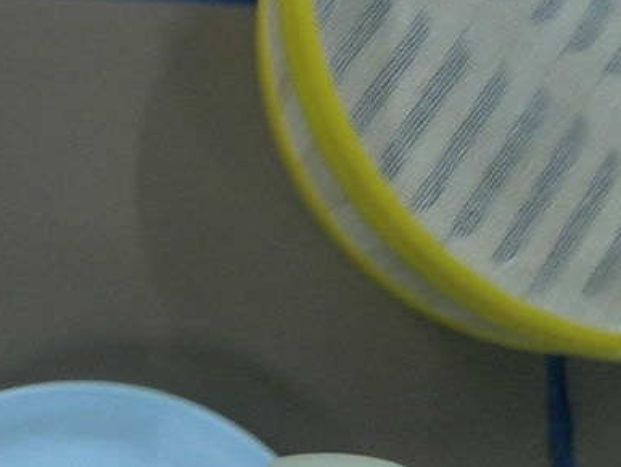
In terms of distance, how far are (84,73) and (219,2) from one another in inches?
2.01

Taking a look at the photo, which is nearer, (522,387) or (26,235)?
(26,235)

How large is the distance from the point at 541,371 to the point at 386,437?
0.188ft

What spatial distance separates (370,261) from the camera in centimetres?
23.7

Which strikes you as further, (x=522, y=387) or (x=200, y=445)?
(x=522, y=387)

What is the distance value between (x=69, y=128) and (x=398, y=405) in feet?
0.459

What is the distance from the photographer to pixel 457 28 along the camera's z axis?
0.817ft

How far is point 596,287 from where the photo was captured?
25.4cm

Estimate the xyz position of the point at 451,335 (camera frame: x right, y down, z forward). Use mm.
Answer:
(47, 34, 253)

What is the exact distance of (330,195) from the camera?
0.225 metres

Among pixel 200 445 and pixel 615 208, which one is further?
pixel 615 208

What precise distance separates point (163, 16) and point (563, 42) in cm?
13.7

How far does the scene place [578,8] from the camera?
25.7 cm

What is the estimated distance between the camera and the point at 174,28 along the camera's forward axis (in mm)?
246

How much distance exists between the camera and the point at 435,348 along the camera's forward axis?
0.252 metres

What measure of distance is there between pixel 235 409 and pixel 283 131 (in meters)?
0.090

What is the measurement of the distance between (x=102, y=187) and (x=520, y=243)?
0.138 meters

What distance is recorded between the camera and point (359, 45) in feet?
0.799

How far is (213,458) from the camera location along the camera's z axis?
0.770 ft

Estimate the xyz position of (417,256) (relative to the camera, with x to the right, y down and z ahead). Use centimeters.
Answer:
(3.0, 0.6, 21.4)

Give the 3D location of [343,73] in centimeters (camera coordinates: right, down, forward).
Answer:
(1.1, -5.3, 24.3)
